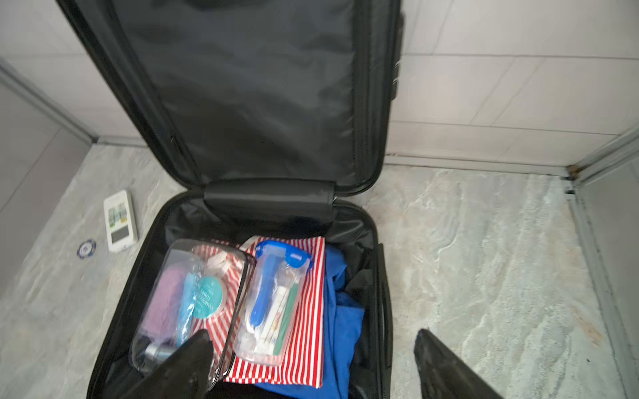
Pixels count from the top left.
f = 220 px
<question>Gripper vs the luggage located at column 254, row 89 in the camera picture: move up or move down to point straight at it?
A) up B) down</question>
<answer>A)</answer>
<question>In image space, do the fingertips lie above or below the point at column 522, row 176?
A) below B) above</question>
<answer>A)</answer>
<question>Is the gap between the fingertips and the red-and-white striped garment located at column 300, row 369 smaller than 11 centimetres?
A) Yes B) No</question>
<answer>B)</answer>
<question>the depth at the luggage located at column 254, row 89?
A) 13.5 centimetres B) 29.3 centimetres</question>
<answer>B)</answer>
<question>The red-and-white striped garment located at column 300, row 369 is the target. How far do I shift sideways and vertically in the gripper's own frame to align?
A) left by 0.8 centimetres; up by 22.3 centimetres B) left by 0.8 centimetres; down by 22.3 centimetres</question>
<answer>B)</answer>
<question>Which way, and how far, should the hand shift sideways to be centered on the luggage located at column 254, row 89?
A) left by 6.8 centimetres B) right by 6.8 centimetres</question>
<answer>A)</answer>
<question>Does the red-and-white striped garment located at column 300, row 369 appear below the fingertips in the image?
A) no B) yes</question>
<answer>B)</answer>
